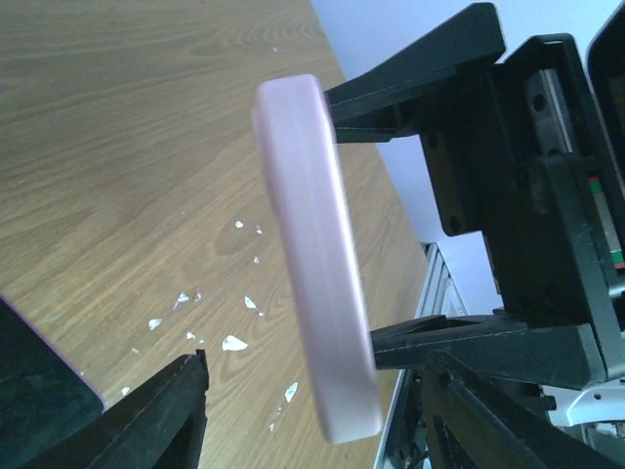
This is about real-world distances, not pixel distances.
Q1. Give an estimate of the distance between the spot at <439, 157> and the spot at <62, 321>. Use a full sentence.
A1. distance from the spot at <439, 157> to the spot at <62, 321> is roughly 195 millimeters

Q2. Give an estimate of the distance between the spot at <48, 46> and the spot at <607, 250>. Use a full sentence.
A2. distance from the spot at <48, 46> to the spot at <607, 250> is roughly 281 millimeters

Q3. Give an estimate of the distance between the spot at <477, 24> and the spot at <293, 189>. Use a full sentence.
A3. distance from the spot at <477, 24> to the spot at <293, 189> is roughly 105 millimeters

Q4. How far is the spot at <477, 24> from where the picture was taken? Use a full sentence.
A4. The distance from the camera to the spot at <477, 24> is 126 millimeters.

Q5. Determine the additional camera distance of the spot at <607, 250> over the spot at <302, 256>. Use a full sentence.
A5. Subtracting the depth of the spot at <302, 256> from that of the spot at <607, 250> gives 54 millimeters.

Q6. quick check: the spot at <439, 157> or the spot at <48, 46> closer to cam? Use a full sentence.
A6. Between the spot at <48, 46> and the spot at <439, 157>, the nearer to the camera turns out to be the spot at <439, 157>.

